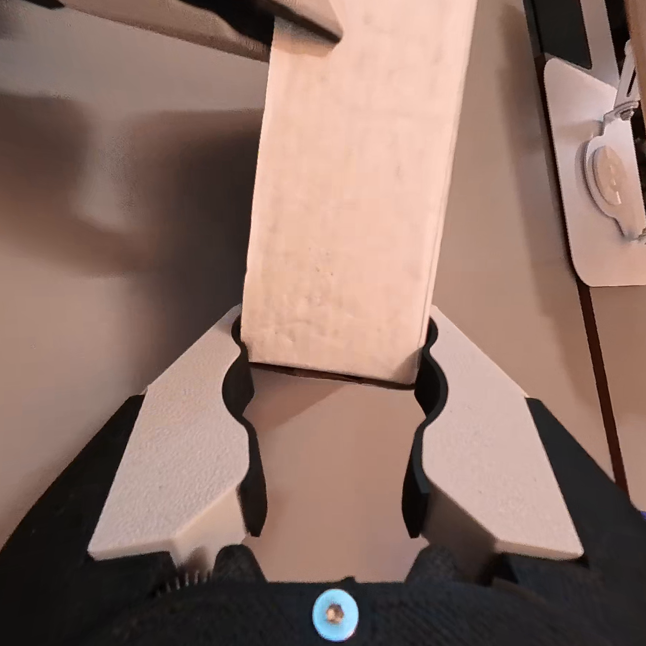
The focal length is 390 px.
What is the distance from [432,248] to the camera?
0.10m

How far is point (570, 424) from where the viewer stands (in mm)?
328

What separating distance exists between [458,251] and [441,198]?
0.20 meters

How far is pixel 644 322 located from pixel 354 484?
1.318 feet

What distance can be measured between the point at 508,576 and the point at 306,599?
0.03m

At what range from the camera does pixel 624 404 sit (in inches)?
14.81

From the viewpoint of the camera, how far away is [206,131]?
0.690 feet

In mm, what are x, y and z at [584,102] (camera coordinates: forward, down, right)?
(408, -227, 271)

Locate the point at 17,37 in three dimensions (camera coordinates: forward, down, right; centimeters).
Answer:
(17.6, -12.0, -12.8)

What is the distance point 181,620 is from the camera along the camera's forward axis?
48 mm

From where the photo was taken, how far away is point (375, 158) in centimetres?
10.3

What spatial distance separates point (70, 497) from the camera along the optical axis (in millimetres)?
67

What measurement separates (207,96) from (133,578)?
0.22 metres

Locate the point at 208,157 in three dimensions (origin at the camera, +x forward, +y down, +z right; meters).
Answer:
(0.209, -0.085, -0.059)

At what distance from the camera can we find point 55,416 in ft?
0.53

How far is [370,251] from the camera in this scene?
105 millimetres

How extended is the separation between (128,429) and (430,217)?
0.09 meters

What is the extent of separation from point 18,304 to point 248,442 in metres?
0.14
